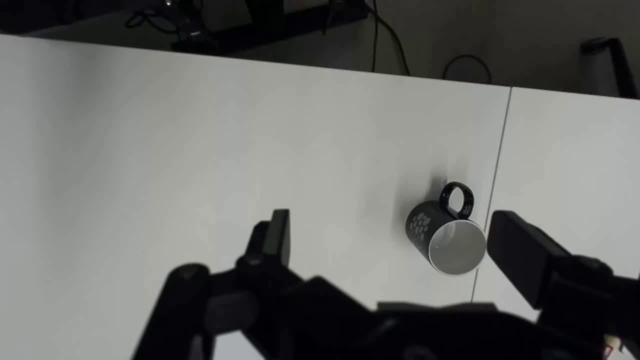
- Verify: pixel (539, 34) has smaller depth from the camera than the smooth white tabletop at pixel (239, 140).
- no
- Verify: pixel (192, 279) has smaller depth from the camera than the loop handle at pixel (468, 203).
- yes
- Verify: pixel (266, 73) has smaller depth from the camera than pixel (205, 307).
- no
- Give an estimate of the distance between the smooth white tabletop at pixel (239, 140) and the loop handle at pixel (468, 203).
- ~0.342 metres
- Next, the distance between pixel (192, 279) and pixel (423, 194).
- ~0.515 metres
